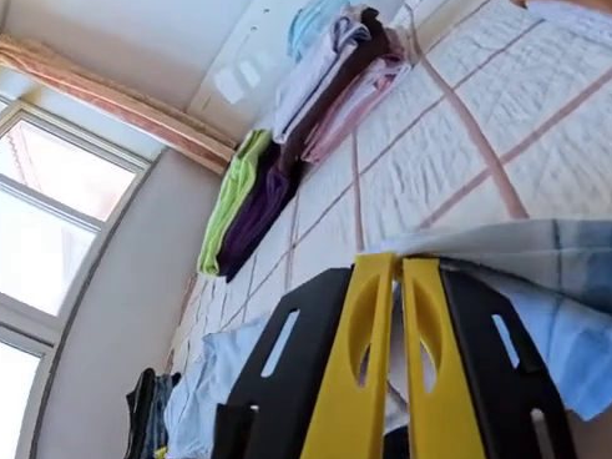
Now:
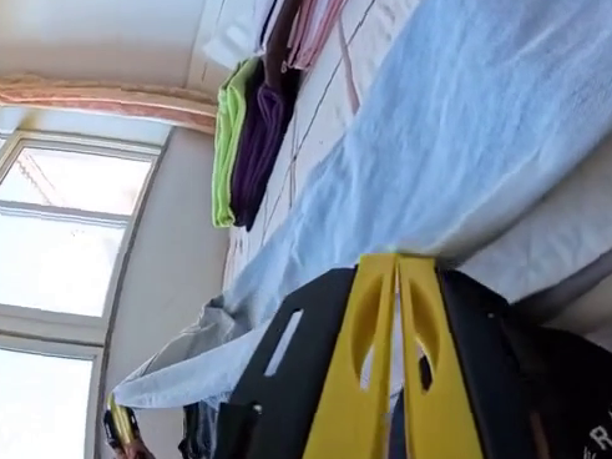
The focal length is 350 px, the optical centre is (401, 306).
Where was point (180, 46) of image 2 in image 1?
[192, 69]
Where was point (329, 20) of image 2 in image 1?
[345, 130]
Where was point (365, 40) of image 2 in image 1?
[376, 186]
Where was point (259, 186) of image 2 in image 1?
[248, 247]
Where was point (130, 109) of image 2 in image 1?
[130, 116]
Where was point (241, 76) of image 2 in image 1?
[255, 150]
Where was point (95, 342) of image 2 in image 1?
[47, 340]
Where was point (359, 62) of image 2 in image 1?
[368, 206]
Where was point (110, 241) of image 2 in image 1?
[78, 242]
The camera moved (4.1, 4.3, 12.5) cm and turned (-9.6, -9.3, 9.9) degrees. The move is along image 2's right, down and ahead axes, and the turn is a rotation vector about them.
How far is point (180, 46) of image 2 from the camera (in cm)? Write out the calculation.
Same point in image 1: (192, 69)
Lens distortion: too large to triangulate
Estimated depth ≈ 162.8 cm
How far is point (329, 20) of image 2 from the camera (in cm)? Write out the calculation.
Same point in image 1: (345, 130)
Lens distortion: too large to triangulate
Estimated depth ≈ 47.5 cm
